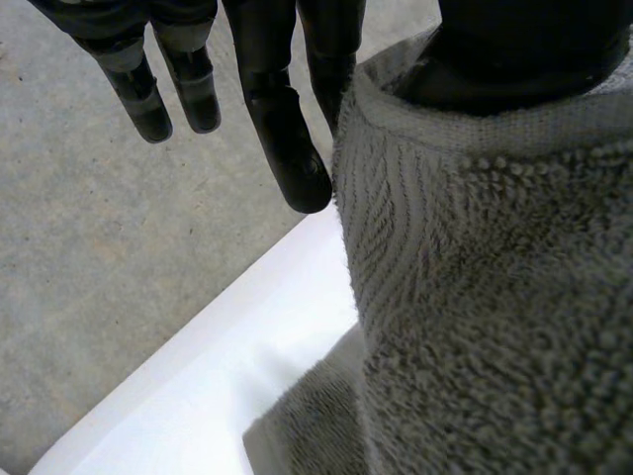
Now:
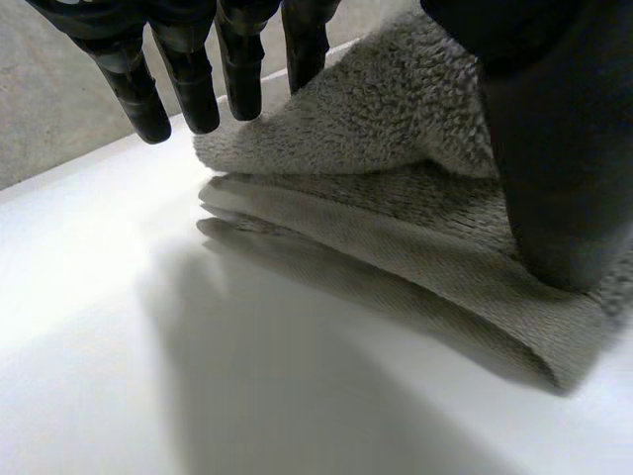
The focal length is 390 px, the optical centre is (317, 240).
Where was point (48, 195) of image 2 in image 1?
[303, 285]
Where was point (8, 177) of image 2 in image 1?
[214, 287]
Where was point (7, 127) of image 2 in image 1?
[207, 238]
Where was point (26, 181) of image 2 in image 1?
[233, 286]
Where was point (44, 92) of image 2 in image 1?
[230, 197]
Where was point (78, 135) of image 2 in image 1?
[263, 229]
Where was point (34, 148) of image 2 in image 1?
[230, 253]
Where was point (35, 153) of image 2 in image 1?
[231, 258]
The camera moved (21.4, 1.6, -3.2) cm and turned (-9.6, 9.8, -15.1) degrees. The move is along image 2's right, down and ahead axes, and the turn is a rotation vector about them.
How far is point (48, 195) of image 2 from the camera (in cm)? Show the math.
Match in image 1: (303, 285)
Lens distortion: small
Corrected for the turn = (303, 285) rotated by (9.6, -9.8, 15.1) degrees = (233, 206)
Disparity in x = 233 - 48 = 185 px
Pixels from centre = 233 - 317 = -84 px
Depth = (focal length · move right - pixels from centre · move ahead) / disparity = (390 · 21.4 - (-84) · (-3.2)) / 185 = (8346 - 268.8) / 185 = 8077.2 / 185 = 43.7 cm
